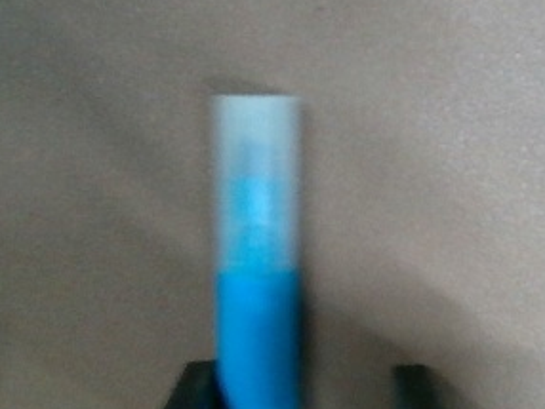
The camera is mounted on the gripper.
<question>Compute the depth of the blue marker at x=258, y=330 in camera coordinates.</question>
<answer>148 mm</answer>
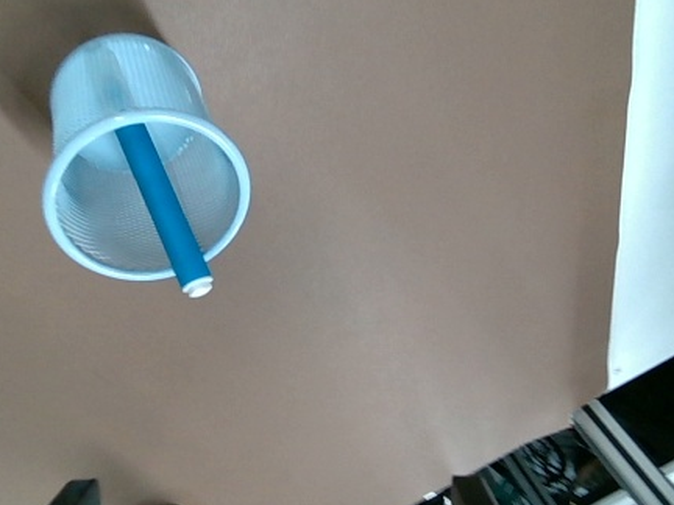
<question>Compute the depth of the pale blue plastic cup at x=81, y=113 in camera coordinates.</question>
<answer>253 mm</answer>
